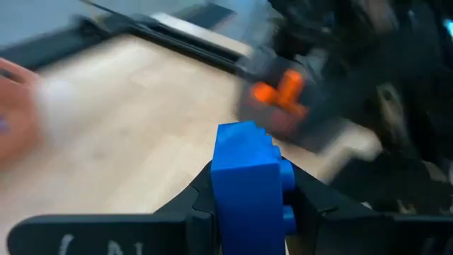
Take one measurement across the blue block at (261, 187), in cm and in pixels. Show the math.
Actual size: about 2.7 cm
Edges: (213, 189), (294, 187)
Size in pixels = sqrt((294 - 213)^2 + (189 - 187)^2) = 81 px
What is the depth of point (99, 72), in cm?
42.1
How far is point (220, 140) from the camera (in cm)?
9.1
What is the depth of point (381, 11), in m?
0.131
